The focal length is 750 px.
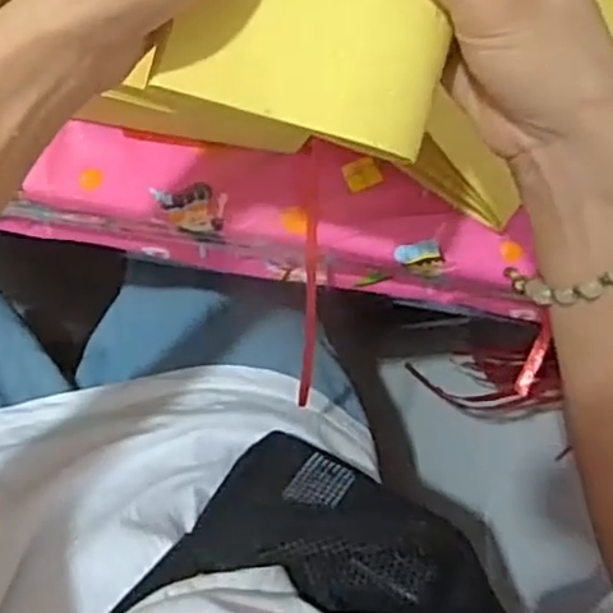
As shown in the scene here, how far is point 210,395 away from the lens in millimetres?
552

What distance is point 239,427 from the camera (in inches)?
21.06

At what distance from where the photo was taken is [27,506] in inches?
18.30

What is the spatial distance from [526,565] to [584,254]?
1.388 ft

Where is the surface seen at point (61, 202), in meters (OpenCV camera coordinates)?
(-0.142, -0.060, 0.410)

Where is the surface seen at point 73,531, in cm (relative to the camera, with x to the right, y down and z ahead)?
(-14.6, 13.9, 45.5)

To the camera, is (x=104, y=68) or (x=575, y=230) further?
(x=575, y=230)

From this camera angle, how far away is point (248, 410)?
1.790 ft

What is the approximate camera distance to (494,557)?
0.716 metres

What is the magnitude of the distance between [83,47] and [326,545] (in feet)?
1.063

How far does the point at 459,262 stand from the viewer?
457 millimetres

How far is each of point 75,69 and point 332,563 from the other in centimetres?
32.4

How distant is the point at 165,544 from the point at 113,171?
0.223m

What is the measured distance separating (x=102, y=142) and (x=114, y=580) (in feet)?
0.831

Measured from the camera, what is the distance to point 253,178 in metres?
0.437

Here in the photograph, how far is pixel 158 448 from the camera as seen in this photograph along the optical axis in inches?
20.10

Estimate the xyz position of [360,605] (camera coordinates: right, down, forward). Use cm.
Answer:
(2.4, 16.6, 45.1)

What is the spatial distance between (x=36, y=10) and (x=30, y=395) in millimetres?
390

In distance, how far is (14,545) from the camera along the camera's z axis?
1.465ft
